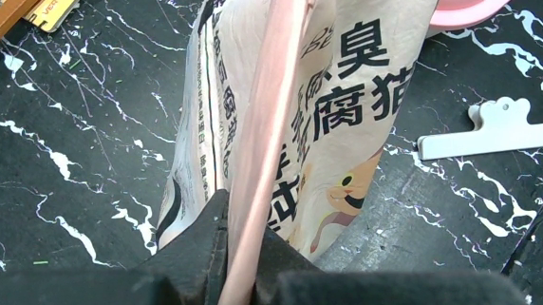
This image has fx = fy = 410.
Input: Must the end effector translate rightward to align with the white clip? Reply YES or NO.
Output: YES
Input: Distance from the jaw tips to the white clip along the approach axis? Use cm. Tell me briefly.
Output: Something like 15.6 cm.
